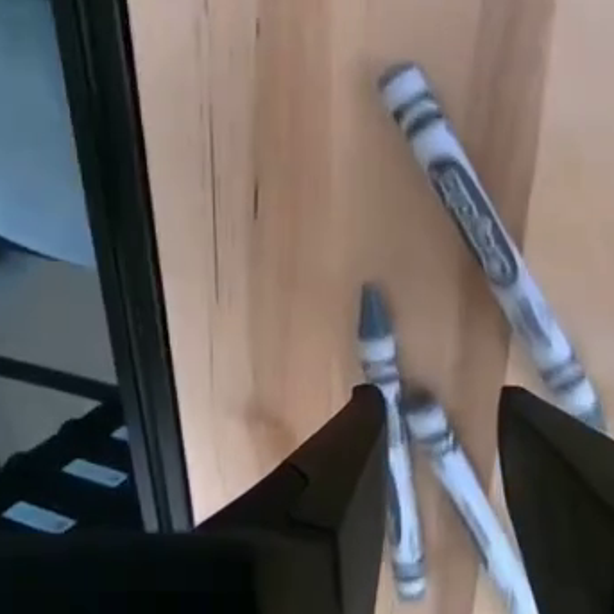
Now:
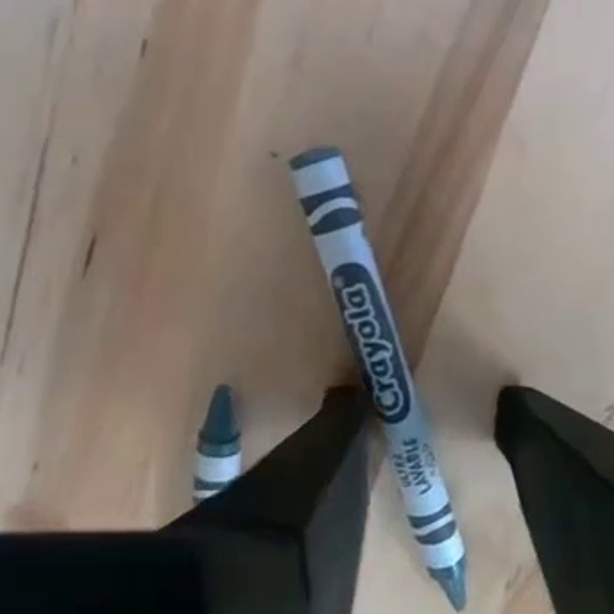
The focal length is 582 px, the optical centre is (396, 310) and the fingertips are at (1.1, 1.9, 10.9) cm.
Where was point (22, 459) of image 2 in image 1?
[245, 370]
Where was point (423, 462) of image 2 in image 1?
[540, 320]
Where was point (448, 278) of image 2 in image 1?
[534, 156]
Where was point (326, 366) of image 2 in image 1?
[450, 253]
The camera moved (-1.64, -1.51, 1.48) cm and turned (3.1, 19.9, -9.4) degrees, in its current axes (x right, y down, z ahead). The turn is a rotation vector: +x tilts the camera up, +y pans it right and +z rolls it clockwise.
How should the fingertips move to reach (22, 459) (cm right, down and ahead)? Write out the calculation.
Same point in image 1: (245, 370)
Lens distortion: small
Without the rotation = (245, 370) rotated by (-3.1, -19.9, 9.4) degrees = (-17, 367)
Parallax in y = 367 - 459 = -92 px
Pixels from centre = 367 - 310 = 57 px
Depth = (focal length * move down - pixels from centre * move ahead) / parallax = (582 * (-1.51) - 57 * 1.48) / (-92) = (-878.82 - 84.36) / (-92) = -963.18 / (-92) = 10.5 cm
Right of the camera = (x - centre x) * depth / focal length = (22 - 396) * 10.5 / 582 = -6.7 cm
Down from the camera = (y - centre y) * depth / focal length = (459 - 310) * 10.5 / 582 = 2.7 cm
Offset = (right, down, depth) - fingertips = (-6.7, 2.7, 10.5) - (1.1, 1.9, 10.9) = (-7.8, 0.8, -0.4) cm
Between the fingers? no
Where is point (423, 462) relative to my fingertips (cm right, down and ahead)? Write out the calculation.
Same point in image 1: (540, 320)
Lens distortion: small
Without the rotation = (540, 320) rotated by (-3.1, -19.9, 9.4) degrees = (330, 358)
Parallax in y = 358 - 462 = -104 px
Pixels from centre = 358 - 310 = 48 px
Depth = (focal length * move down - pixels from centre * move ahead) / parallax = (582 * (-1.51) - 48 * 1.48) / (-104) = (-878.82 - 71.04) / (-104) = -949.86 / (-104) = 9.1 cm
Right of the camera = (x - centre x) * depth / focal length = (423 - 396) * 9.1 / 582 = 0.4 cm
Down from the camera = (y - centre y) * depth / focal length = (462 - 310) * 9.1 / 582 = 2.4 cm
Offset = (right, down, depth) - fingertips = (0.4, 2.4, 9.1) - (1.1, 1.9, 10.9) = (-0.7, 0.5, -1.8) cm
Between the fingers? yes
